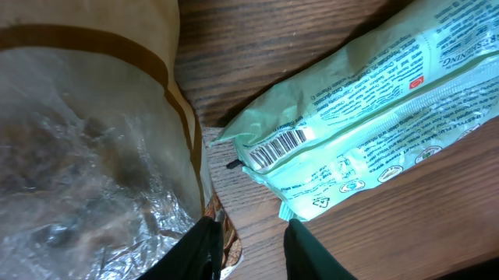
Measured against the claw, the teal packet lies right.
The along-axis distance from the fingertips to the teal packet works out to 25 mm.
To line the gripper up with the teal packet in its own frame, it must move 33 mm up.
